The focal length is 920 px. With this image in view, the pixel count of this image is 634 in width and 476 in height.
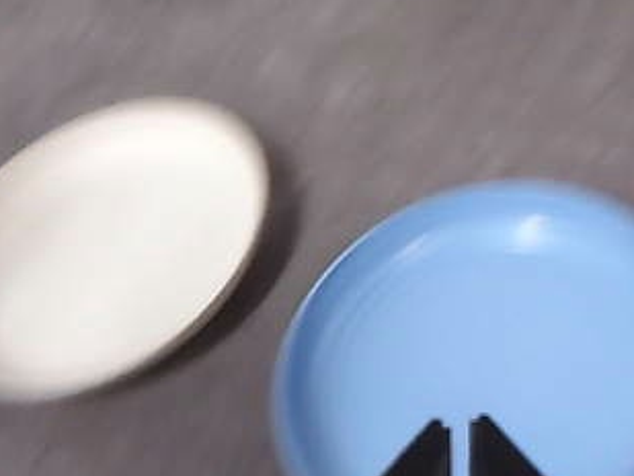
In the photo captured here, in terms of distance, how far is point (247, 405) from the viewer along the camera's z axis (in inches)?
18.45

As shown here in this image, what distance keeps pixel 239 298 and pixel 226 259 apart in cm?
2.3

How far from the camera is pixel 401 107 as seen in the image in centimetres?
55.8

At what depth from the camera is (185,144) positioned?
0.579 meters

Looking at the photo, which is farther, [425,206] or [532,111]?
[532,111]

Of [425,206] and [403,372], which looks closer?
[403,372]

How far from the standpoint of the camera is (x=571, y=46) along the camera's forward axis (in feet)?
1.771

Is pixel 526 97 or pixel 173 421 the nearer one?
pixel 173 421

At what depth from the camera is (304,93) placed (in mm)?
593

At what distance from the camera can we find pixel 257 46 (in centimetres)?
63.7

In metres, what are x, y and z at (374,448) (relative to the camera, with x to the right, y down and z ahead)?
(0.026, 0.096, 0.423)

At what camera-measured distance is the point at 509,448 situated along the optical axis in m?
0.110

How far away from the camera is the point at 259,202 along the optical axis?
0.520 meters

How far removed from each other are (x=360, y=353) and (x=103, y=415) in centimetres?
13.9

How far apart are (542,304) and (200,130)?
0.800ft

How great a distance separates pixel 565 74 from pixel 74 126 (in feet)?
1.001

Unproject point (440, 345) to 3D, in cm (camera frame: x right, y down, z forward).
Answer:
(5.9, 5.2, 44.3)

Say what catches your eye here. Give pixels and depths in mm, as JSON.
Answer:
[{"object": "white plate", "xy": [95, 245], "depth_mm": 567}, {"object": "blue plate", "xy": [501, 343], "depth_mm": 433}]
